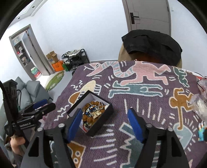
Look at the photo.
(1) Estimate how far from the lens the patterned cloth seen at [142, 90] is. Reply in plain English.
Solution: The camera is 0.290 m from the patterned cloth seen at [142, 90].
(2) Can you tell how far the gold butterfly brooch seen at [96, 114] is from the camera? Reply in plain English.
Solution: Maybe 0.235 m.
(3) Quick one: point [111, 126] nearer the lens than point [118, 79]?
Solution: yes
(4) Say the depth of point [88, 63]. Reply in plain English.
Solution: It's roughly 0.465 m from the lens.
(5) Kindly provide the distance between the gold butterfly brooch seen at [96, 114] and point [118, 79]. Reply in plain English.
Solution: About 0.200 m, straight-line.
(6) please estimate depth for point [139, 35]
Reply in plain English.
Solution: That's 0.437 m.
